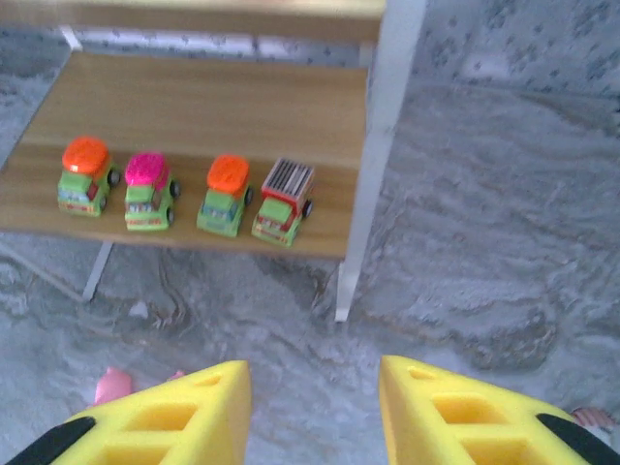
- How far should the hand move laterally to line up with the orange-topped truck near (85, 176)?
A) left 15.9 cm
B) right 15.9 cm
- A) left 15.9 cm
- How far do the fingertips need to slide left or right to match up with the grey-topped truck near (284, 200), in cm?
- Left 1.8 cm.
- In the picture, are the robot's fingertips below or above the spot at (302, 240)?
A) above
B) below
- B) below
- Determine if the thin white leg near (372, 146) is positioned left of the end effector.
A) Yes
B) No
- B) No
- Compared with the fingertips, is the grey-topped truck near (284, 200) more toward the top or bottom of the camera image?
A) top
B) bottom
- A) top
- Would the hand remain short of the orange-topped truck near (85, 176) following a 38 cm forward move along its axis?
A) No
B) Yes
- A) No
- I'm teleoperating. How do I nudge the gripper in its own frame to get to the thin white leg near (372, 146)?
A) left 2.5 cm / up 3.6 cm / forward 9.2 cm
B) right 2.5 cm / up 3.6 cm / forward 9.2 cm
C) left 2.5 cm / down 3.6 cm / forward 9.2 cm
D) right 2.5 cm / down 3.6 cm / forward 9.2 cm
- B) right 2.5 cm / up 3.6 cm / forward 9.2 cm
